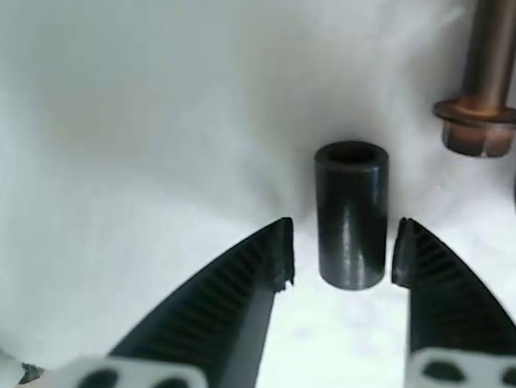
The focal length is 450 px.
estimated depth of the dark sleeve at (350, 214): 12 cm.
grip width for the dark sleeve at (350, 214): 2 cm.
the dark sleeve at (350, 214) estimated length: 4 cm.
